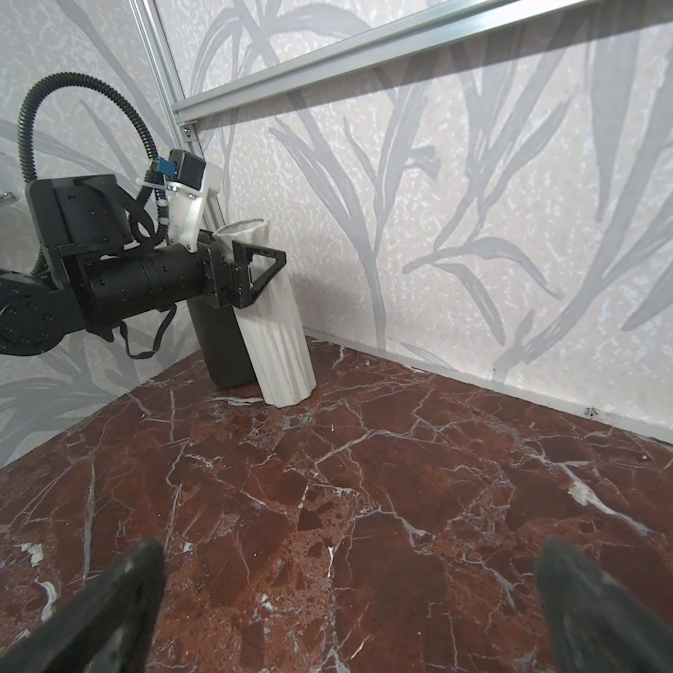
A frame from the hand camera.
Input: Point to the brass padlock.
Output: I can't spot any brass padlock.
Input: Do I correct left or right to get aligned with the white ribbed vase @ (279, 338)?
Output: Measured against the claw, the white ribbed vase @ (279, 338) lies left.
